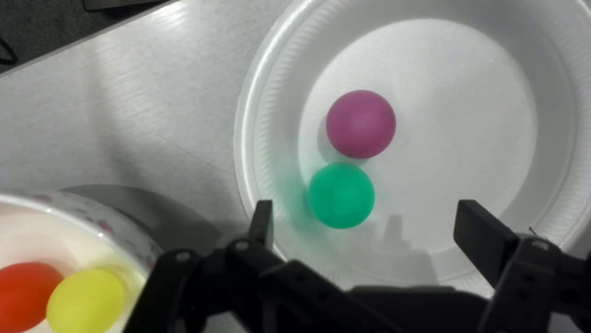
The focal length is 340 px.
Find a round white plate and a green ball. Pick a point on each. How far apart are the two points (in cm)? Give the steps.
Round white plate: pixel (443, 106), depth ≈ 21.9 cm
Green ball: pixel (340, 195), depth ≈ 20.0 cm
Difference in the image plane ≈ 8.9 cm
Depth difference = 21.9 − 20.0 = 1.9 cm
Distance = √(difference in the image plane² + depth difference²) = √(8.9² + 1.9²) = 9.1 cm
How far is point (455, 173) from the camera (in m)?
0.229
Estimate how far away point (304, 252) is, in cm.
21.5
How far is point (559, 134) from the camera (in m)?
0.209
